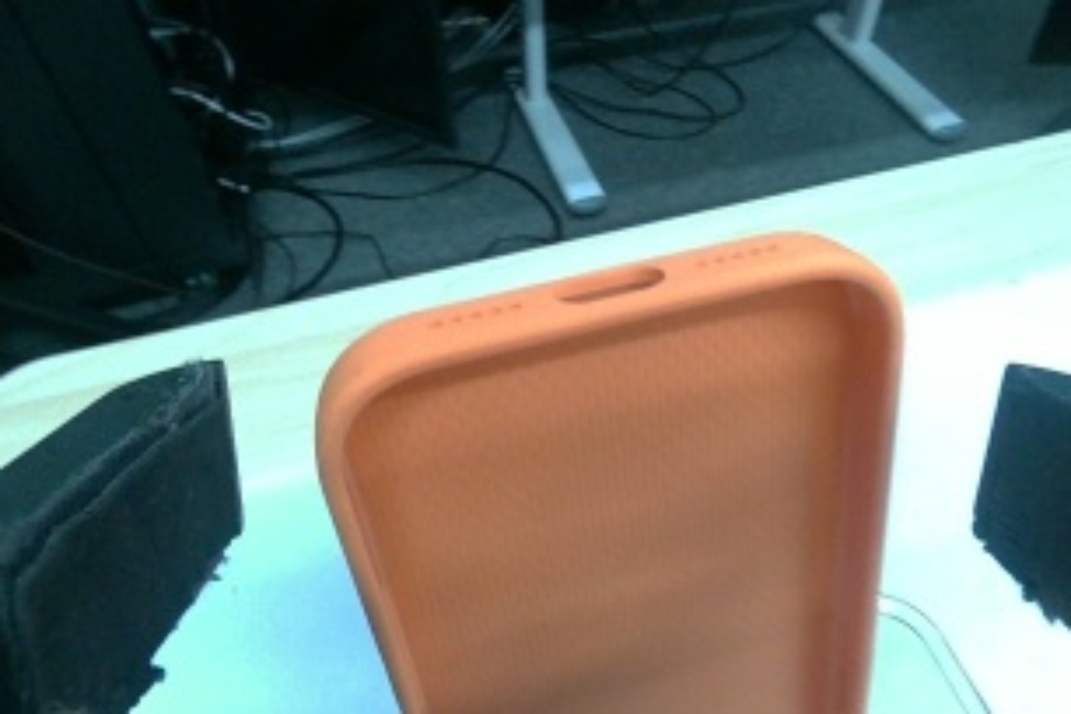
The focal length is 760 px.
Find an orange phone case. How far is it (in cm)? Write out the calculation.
Position in the image: (603, 435)
Opposite edges: (327, 497), (887, 497)
Size in pixels = 887 - 327 = 560 px
Physical size: about 7.6 cm
Depth = focal length * physical size / size in pixels = 760 * 7.6 / 560 = 10.3 cm
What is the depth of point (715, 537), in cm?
10.9
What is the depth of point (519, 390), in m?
0.091
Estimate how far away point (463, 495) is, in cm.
9.8
